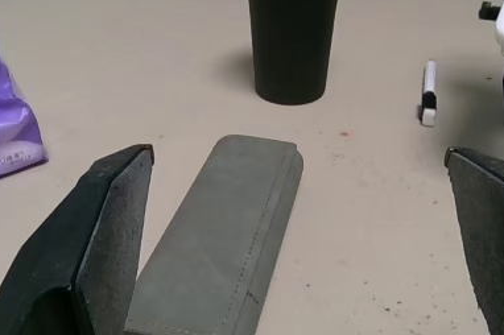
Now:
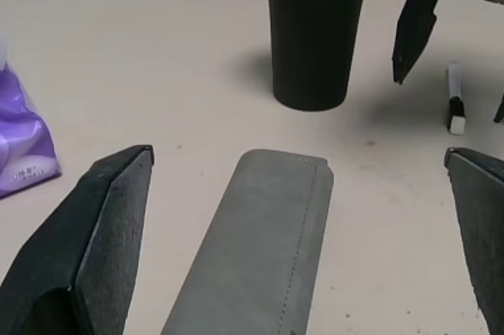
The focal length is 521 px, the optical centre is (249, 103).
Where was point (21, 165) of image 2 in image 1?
[9, 150]
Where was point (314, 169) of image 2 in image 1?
[283, 152]
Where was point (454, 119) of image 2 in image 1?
[426, 111]
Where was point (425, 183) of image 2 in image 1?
[393, 169]
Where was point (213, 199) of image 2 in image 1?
[189, 183]
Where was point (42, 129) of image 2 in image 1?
[29, 116]
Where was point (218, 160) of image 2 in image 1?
[197, 148]
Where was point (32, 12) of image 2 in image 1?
[29, 16]
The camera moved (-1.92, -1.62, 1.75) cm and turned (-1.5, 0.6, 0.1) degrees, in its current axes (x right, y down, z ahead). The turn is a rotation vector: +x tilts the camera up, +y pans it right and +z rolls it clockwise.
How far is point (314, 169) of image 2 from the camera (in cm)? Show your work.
In image 1: (283, 152)
Lens distortion: small
Corrected for the turn = (283, 152) rotated by (1.5, -0.6, -0.1) degrees = (278, 138)
Parallax in x = 278 − 314 = -36 px
Pixels from centre = 278 − 249 = 29 px
Depth = (focal length × move right − pixels from centre × move ahead) / parallax = (521 × (-1.92) − 29 × 1.75) / (-36) = (-1000.32 − 50.75) / (-36) = -1051.07 / (-36) = 29.2 cm
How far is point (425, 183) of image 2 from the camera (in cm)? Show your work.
In image 1: (393, 169)
Lens distortion: small
Corrected for the turn = (393, 169) rotated by (1.5, -0.6, -0.1) degrees = (387, 155)
Parallax in x = 387 − 425 = -38 px
Pixels from centre = 387 − 249 = 138 px
Depth = (focal length × move right − pixels from centre × move ahead) / parallax = (521 × (-1.92) − 138 × 1.75) / (-38) = (-1000.32 − 241.5) / (-38) = -1241.82 / (-38) = 32.7 cm
